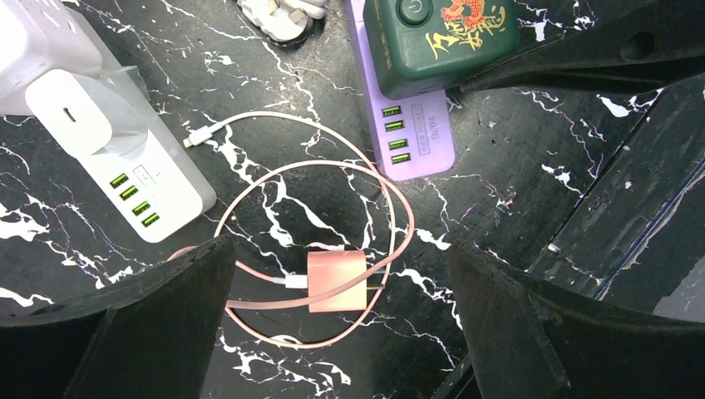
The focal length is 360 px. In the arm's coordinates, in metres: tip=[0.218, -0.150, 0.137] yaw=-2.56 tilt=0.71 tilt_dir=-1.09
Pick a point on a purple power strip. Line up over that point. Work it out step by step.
Purple power strip: at (419, 157)
Where the gripper would land: (328, 199)
Error right in the image: about 0.059 m
Error up in the image: about 0.032 m
Image right, in the arm's axes = (cos(yaw), sin(yaw)) = (cos(-2.56), sin(-2.56)) = (-0.836, -0.549)
Image up, in the arm's axes = (-sin(yaw), cos(yaw)) = (0.549, -0.836)
Move = error right * image right + error up * image up = 0.059 * (-0.836, -0.549) + 0.032 * (0.549, -0.836) = (-0.032, -0.059) m
Goal = tip + move = (0.218, -0.150) + (-0.032, -0.059) = (0.186, -0.209) m
Distance to move = sqrt((-0.032)^2 + (-0.059)^2) = 0.067 m
Lined up before moving (within 0.02 m)? 0.067 >= 0.02, so no
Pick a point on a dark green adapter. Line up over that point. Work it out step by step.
Dark green adapter: at (436, 37)
Where the gripper would land: (328, 199)
Error right in the image: about 0.042 m
Error up in the image: about 0.086 m
Image right, in the arm's axes = (cos(yaw), sin(yaw)) = (cos(-2.56), sin(-2.56)) = (-0.836, -0.549)
Image up, in the arm's axes = (-sin(yaw), cos(yaw)) = (0.549, -0.836)
Move = error right * image right + error up * image up = 0.042 * (-0.836, -0.549) + 0.086 * (0.549, -0.836) = (0.012, -0.095) m
Goal = tip + move = (0.218, -0.150) + (0.012, -0.095) = (0.230, -0.245) m
Distance to move = sqrt(0.012^2 + (-0.095)^2) = 0.096 m
Lined up before moving (within 0.02 m)? 0.096 >= 0.02, so no
